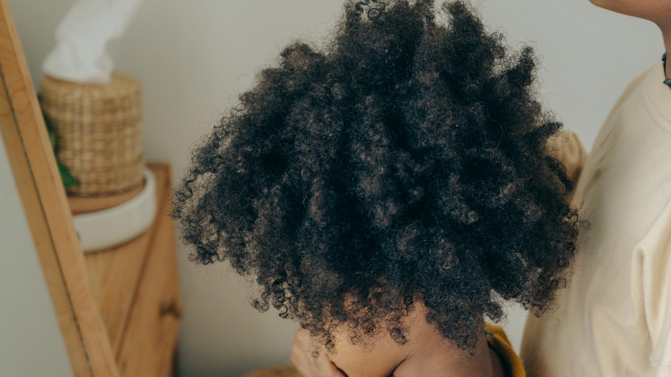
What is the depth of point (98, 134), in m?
0.95
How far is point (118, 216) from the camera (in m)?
1.02
